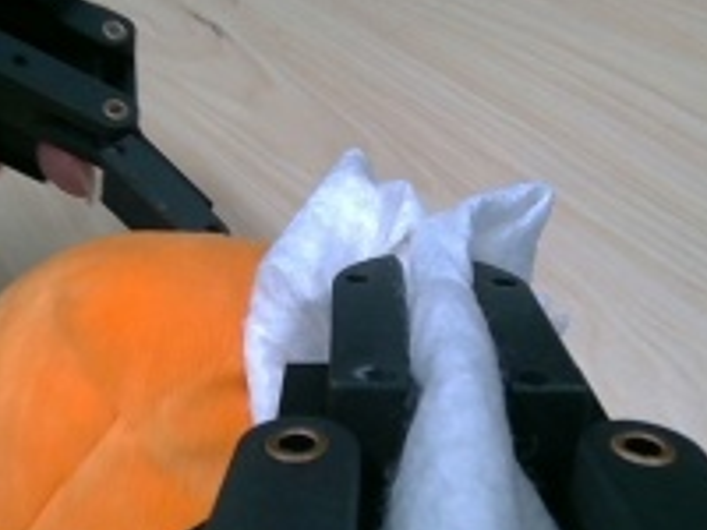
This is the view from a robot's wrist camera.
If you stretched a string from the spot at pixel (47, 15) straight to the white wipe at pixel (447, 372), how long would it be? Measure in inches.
5.5 inches

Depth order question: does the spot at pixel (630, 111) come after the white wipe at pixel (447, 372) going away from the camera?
yes

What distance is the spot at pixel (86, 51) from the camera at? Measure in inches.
7.0 inches

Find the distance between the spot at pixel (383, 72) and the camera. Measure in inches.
14.8 inches

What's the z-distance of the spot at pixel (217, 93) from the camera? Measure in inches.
15.0 inches

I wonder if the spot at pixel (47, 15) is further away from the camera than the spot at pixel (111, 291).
yes

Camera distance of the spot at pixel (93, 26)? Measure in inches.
6.9 inches

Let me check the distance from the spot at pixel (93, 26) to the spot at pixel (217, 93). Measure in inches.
8.2 inches

